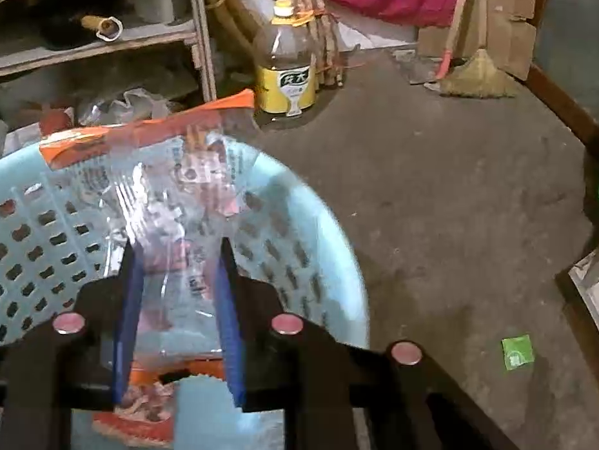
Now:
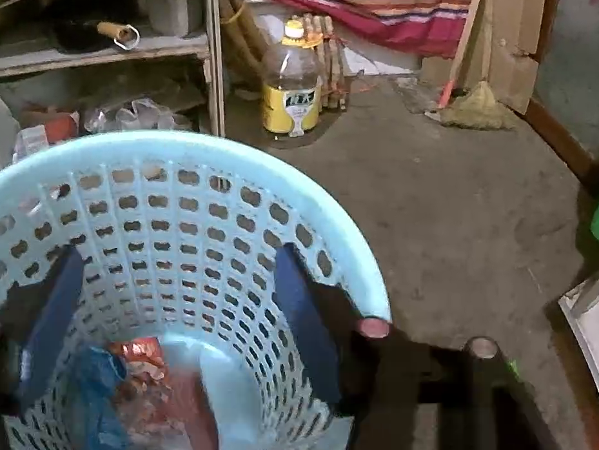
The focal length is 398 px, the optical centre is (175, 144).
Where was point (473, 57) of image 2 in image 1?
[470, 25]
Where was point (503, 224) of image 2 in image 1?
[509, 194]
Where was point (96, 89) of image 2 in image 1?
[89, 82]
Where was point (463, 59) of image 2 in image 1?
[459, 27]
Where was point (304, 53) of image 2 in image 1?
[296, 31]
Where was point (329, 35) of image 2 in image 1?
[320, 11]
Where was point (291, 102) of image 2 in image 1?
[285, 82]
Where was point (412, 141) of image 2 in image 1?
[412, 114]
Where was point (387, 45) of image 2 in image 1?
[381, 18]
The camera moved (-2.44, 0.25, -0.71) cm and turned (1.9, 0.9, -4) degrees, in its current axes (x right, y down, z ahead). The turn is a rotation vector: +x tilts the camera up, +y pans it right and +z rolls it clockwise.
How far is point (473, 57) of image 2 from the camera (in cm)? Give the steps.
In image 1: (470, 25)
Lens distortion: too large to triangulate
Estimated depth ≈ 108.6 cm
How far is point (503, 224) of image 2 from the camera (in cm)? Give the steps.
In image 1: (509, 194)
Lens distortion: too large to triangulate
Estimated depth ≈ 74.4 cm
